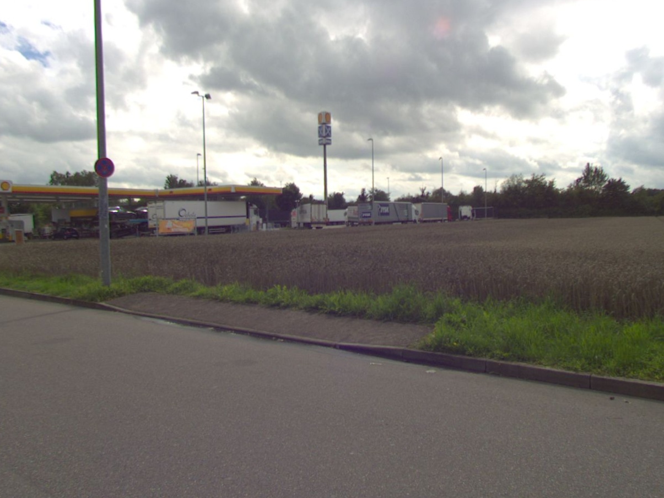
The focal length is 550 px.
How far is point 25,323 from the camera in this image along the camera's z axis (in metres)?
9.24

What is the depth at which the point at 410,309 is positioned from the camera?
7.64m

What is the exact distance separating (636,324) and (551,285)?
1.16m

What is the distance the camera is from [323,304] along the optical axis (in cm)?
855

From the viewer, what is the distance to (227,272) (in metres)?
11.4

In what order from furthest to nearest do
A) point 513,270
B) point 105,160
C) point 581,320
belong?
point 105,160, point 513,270, point 581,320

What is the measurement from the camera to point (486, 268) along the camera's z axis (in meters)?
8.35

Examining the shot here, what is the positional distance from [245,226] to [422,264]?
201 feet

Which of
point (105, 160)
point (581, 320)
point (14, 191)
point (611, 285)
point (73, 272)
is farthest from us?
point (14, 191)

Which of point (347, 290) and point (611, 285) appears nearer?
point (611, 285)

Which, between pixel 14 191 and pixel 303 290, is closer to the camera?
pixel 303 290

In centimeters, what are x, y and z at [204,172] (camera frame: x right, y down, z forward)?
(-1099, -638, 4702)

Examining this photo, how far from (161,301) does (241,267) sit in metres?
3.11

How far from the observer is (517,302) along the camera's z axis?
7.34m

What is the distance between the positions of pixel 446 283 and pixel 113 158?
7364 mm

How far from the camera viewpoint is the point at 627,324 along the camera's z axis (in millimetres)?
6275

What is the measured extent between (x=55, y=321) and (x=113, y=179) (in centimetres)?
325

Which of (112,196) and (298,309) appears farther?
(112,196)

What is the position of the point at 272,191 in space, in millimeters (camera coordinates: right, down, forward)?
(-7671, -7193, 70416)

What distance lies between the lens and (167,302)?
10.4 meters

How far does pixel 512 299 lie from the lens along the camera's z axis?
7279mm

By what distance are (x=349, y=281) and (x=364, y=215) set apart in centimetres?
6967

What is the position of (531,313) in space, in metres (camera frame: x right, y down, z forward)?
(2.39, 0.75, 6.66)
